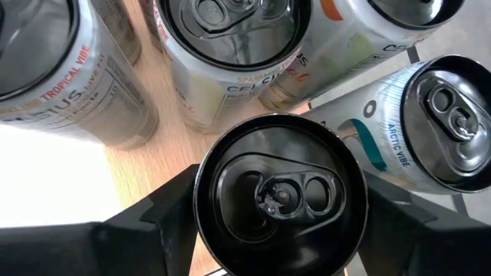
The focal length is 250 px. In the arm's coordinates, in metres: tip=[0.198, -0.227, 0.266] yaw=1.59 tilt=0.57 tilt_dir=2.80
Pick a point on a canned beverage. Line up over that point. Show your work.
Canned beverage: pixel (280, 195)
Where the gripper would land: (268, 180)
Error right in the picture ≈ -0.005 m, ignoring height (the point only appears right of the landing spot because of the viewpoint)
Error up in the picture ≈ -0.005 m
Picture right, in the arm's axes = (cos(yaw), sin(yaw)) = (cos(1.59), sin(1.59)) = (-0.019, 1.000)
Picture up, in the arm's axes = (-sin(yaw), cos(yaw)) = (-1.000, -0.019)
Move = error right · picture right + error up · picture up = -0.005 · (-0.019, 1.000) + (-0.005) · (-1.000, -0.019) = (0.005, -0.005) m
Target = tip + move = (0.198, -0.227) + (0.005, -0.005) = (0.203, -0.232) m
Length of the move = √(0.005² + (-0.005)²) = 0.007 m
Lined up already (within 0.02 m)? 0.007 < 0.02, so yes
